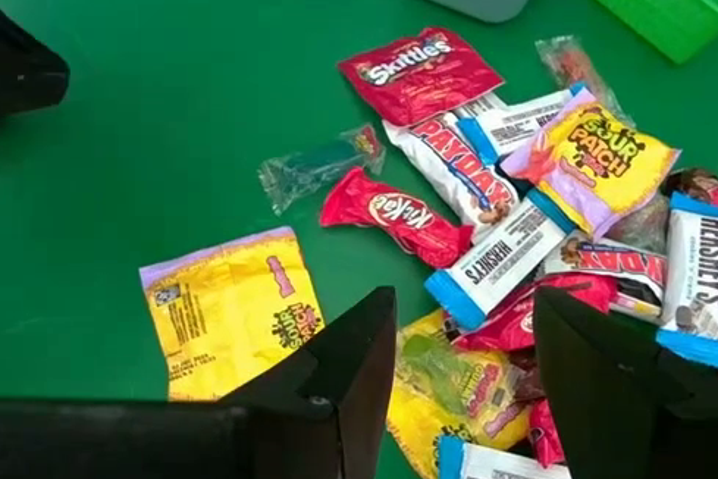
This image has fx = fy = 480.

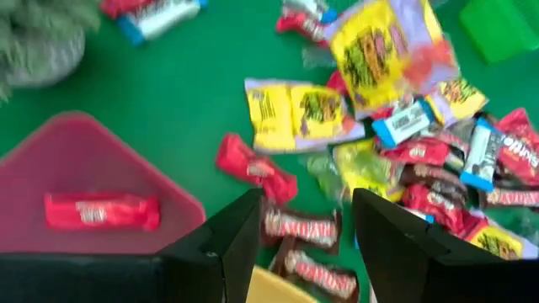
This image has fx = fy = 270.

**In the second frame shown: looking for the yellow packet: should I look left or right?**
right

